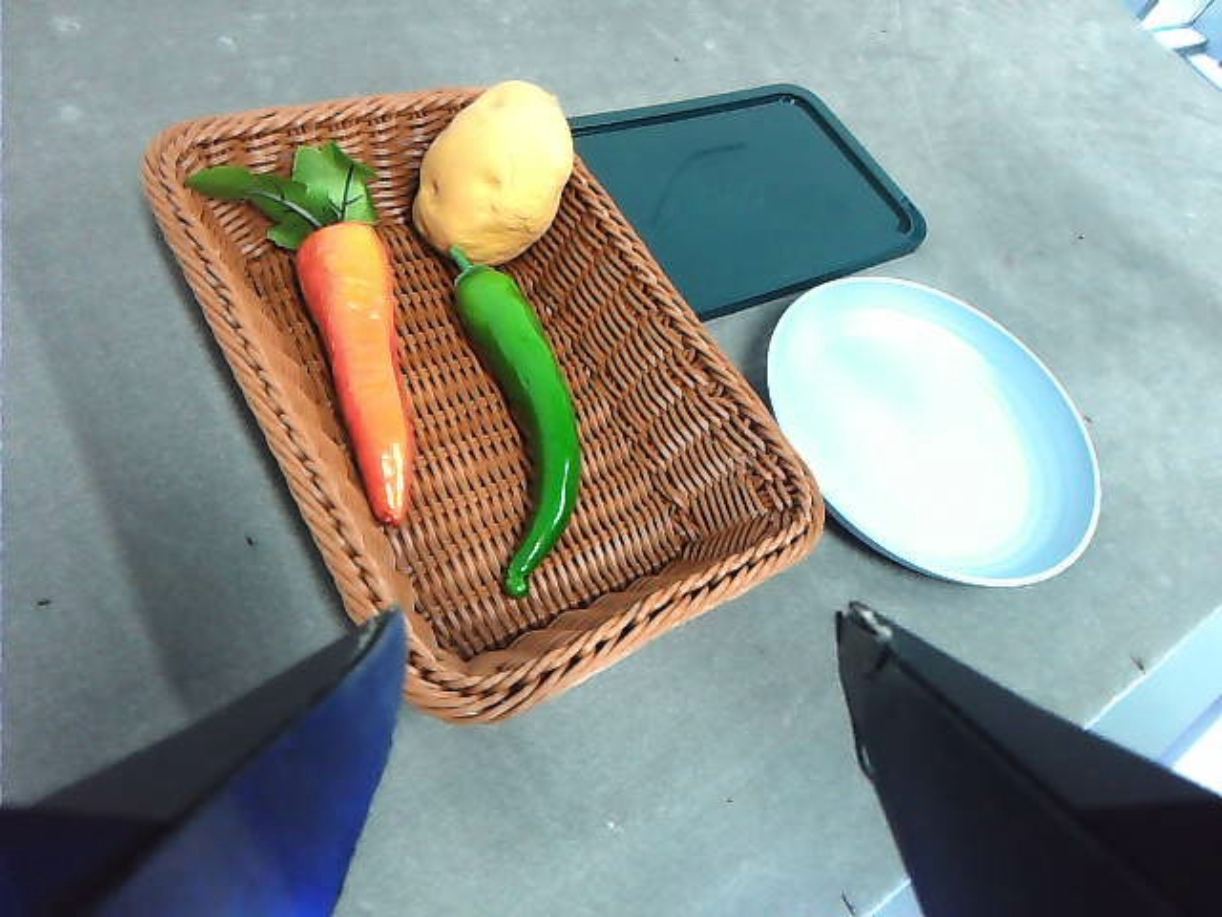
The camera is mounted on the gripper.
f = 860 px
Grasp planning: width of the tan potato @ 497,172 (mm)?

64 millimeters.

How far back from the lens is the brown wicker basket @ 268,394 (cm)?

32.2 centimeters.

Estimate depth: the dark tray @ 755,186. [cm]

57.0 centimeters.

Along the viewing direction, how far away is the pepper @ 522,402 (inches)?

15.3 inches.

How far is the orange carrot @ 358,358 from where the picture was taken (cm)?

36.5 centimeters.

